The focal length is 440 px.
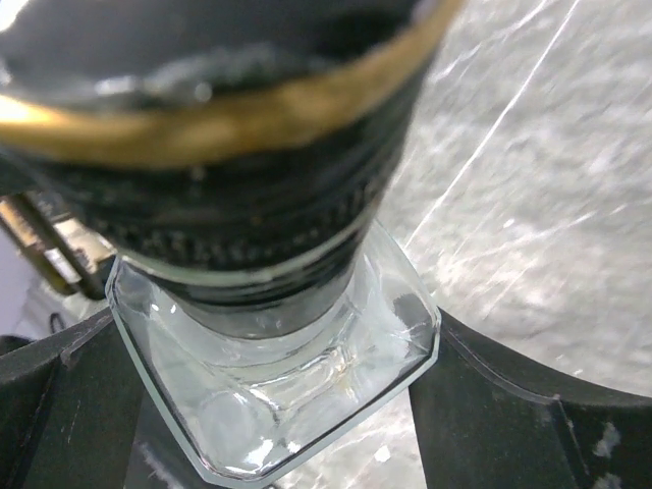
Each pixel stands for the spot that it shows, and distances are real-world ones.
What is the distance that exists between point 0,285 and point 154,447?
481mm

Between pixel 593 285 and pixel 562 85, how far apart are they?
128 mm

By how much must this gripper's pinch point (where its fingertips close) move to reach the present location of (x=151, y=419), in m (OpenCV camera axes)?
(-0.168, 0.165, 0.303)

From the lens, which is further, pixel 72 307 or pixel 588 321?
pixel 72 307

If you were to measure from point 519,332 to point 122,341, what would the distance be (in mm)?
241

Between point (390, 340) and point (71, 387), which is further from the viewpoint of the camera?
point (390, 340)

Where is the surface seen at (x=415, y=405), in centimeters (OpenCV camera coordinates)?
(2.6, 4.8, 13.2)

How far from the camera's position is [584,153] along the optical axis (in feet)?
0.902

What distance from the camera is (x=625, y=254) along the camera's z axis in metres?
0.255

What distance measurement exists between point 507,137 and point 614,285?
114 millimetres

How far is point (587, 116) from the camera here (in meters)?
0.278

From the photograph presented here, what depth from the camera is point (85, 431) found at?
0.300 feet

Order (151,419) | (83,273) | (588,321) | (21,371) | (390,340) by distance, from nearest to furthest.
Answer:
(21,371) < (390,340) < (588,321) < (151,419) < (83,273)

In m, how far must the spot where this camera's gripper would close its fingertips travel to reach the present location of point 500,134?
0.227

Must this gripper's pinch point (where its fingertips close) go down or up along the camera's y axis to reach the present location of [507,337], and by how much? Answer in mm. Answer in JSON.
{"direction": "down", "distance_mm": 40}

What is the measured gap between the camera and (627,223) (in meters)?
0.256

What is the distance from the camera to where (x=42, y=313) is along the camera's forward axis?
0.703 meters

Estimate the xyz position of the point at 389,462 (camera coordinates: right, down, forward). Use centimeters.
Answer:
(4.4, 15.3, 31.3)

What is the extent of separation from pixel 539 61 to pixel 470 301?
0.541 ft

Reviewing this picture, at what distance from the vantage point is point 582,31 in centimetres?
28.7

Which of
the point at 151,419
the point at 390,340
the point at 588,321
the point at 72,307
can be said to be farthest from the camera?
the point at 72,307

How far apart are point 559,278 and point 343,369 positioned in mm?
209

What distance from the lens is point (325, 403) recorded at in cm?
11.0

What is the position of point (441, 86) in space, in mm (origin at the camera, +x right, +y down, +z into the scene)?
(87, -120, 339)

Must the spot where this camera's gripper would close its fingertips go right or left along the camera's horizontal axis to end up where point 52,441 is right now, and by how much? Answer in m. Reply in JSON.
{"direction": "left", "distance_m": 0.036}

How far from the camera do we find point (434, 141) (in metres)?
0.335

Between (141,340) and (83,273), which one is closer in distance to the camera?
(141,340)
